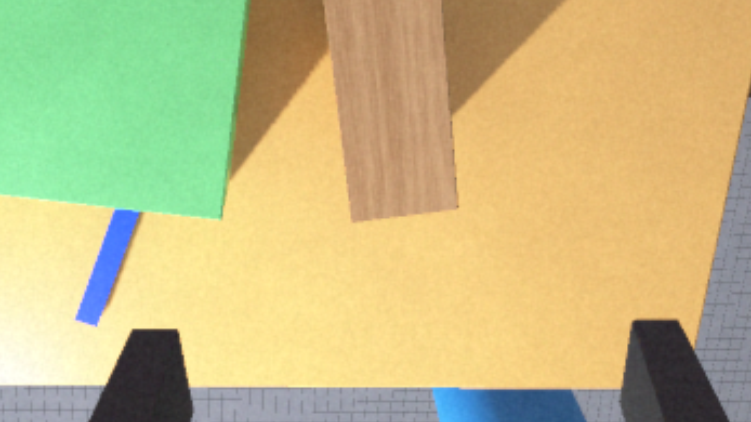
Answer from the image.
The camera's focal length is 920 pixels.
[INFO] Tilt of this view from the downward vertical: 23°
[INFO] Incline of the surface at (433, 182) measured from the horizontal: 0°
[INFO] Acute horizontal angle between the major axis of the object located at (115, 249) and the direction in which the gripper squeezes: 66°
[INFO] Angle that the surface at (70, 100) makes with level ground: 0°
